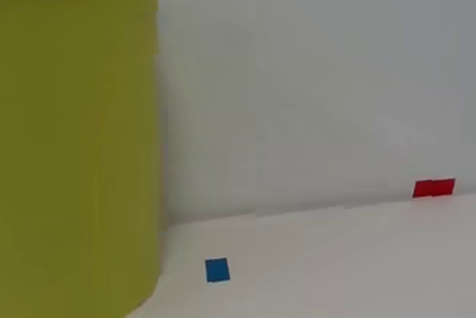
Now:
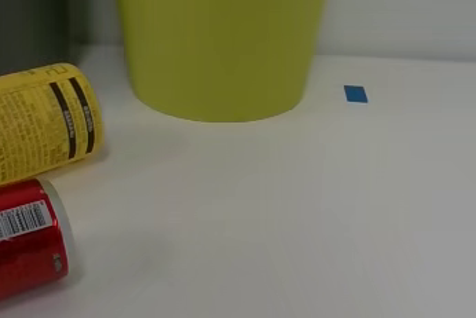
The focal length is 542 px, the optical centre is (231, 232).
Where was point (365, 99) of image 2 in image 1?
[227, 276]
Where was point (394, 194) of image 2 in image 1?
out of view
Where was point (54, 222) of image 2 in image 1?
out of view
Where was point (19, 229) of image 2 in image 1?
out of view
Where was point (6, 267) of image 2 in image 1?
out of view
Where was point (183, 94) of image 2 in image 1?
[6, 315]
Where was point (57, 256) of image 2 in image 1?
out of view
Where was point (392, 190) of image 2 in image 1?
out of view
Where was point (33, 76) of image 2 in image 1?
out of view
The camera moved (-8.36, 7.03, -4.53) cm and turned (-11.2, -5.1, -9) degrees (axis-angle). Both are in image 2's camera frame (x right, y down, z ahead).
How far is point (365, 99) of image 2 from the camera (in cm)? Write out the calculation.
In image 1: (227, 276)
Lens distortion: small
Corrected for the turn = (227, 276) rotated by (11.2, 5.1, 9) degrees = (277, 173)
Shift in x = 277 - 365 = -88 px
Pixels from centre = 277 - 231 = 46 px
Depth = (focal length * move right - pixels from centre * move ahead) / shift = (542 * (-8.36) - 46 * (-4.53)) / (-88) = (-4531.12 - (-208.38)) / (-88) = -4322.74 / (-88) = 49.1 cm
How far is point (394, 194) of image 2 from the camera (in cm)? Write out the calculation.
In image 1: out of view, so can't triangulate
Depth by eye: about 35.9 cm
